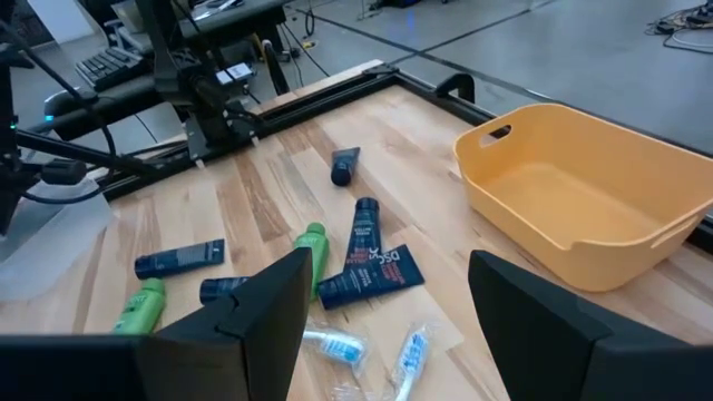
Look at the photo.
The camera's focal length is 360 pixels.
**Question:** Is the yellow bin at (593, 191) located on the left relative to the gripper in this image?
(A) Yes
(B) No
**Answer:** (B)

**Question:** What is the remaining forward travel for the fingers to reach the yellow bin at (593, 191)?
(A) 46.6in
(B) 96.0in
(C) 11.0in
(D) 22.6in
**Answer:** (C)

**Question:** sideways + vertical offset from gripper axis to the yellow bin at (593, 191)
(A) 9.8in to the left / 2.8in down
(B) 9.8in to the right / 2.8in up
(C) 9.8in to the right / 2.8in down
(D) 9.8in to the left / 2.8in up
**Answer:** (C)

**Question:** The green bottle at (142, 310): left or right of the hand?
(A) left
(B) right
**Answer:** (A)

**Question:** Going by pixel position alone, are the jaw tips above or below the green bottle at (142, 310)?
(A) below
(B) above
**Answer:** (B)

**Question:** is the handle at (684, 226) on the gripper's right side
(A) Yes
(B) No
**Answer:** (A)

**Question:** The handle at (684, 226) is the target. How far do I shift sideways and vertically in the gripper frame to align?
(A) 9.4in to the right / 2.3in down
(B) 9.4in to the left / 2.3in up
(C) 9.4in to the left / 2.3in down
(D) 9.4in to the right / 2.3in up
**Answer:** (A)

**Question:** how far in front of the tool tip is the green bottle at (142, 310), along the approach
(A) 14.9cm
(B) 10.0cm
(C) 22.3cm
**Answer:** (C)

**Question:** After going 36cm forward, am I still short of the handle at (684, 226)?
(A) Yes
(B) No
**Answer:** (B)

